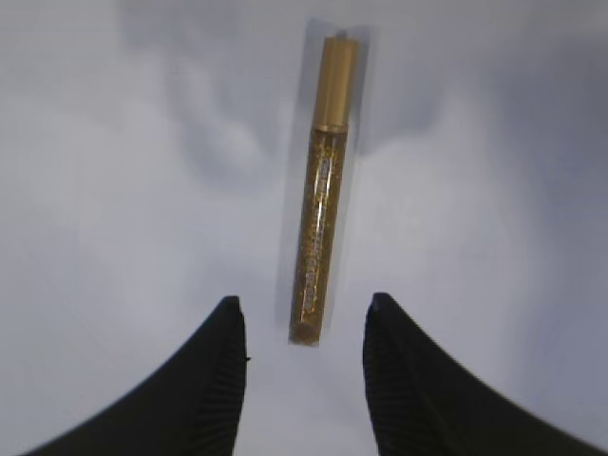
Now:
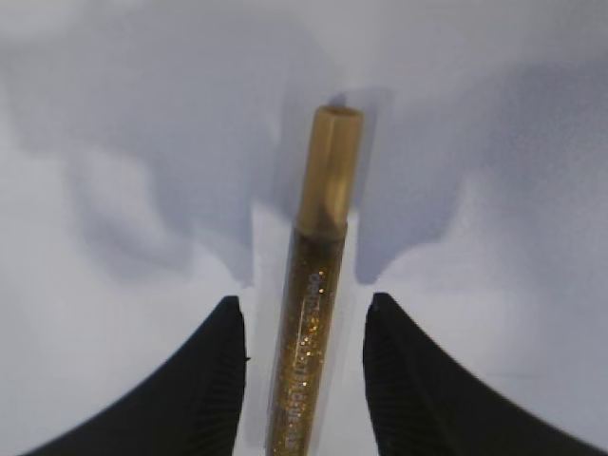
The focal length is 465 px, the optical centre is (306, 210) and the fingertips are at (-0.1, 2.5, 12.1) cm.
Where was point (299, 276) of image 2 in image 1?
[313, 162]
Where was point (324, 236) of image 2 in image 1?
[332, 130]
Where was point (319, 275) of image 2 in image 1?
[328, 159]
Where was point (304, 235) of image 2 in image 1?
[317, 129]
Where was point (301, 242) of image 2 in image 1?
[315, 136]
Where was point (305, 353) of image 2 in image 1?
[318, 224]
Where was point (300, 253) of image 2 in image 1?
[314, 143]
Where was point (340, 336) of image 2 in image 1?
[347, 215]
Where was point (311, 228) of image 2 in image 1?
[322, 124]
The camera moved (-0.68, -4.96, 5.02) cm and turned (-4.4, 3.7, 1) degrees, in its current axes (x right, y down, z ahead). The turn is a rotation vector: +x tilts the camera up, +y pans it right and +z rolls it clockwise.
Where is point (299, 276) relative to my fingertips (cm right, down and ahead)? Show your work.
Match in image 1: (313, 162)
Lens distortion: small
With the camera's turn undone = (313, 162) rotated by (4.4, -3.7, -1) degrees = (282, 126)
Disparity in y = 126 - 276 = -150 px
Pixels from centre = 126 - 210 = -84 px
Depth = (focal length * move down - pixels from centre * move ahead) / disparity = (465 * (-4.96) - (-84) * 5.02) / (-150) = (-2306.4 - (-421.68)) / (-150) = -1884.72 / (-150) = 12.6 cm
Right of the camera = (x - centre x) * depth / focal length = (299 - 306) * 12.6 / 465 = -0.2 cm
Down from the camera = (y - centre y) * depth / focal length = (276 - 210) * 12.6 / 465 = 1.8 cm
Offset = (right, down, depth) - fingertips = (-0.2, 1.8, 12.6) - (-0.1, 2.5, 12.1) = (-0.1, -0.7, 0.5) cm
Would closing now pinch that exact spot? maybe
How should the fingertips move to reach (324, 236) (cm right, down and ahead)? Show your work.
Match in image 1: (332, 130)
Lens distortion: small
With the camera's turn undone = (332, 130) rotated by (4.4, -3.7, -1) degrees = (300, 93)
Disparity in y = 93 - 236 = -143 px
Pixels from centre = 93 - 210 = -117 px
Depth = (focal length * move down - pixels from centre * move ahead) / disparity = (465 * (-4.96) - (-117) * 5.02) / (-143) = (-2306.4 - (-587.34)) / (-143) = -1719.06 / (-143) = 12.0 cm
Right of the camera = (x - centre x) * depth / focal length = (324 - 306) * 12.0 / 465 = 0.5 cm
Down from the camera = (y - centre y) * depth / focal length = (236 - 210) * 12.0 / 465 = 0.7 cm
Offset = (right, down, depth) - fingertips = (0.5, 0.7, 12.0) - (-0.1, 2.5, 12.1) = (0.6, -1.8, -0.1) cm
Would closing now pinch that exact spot? maybe
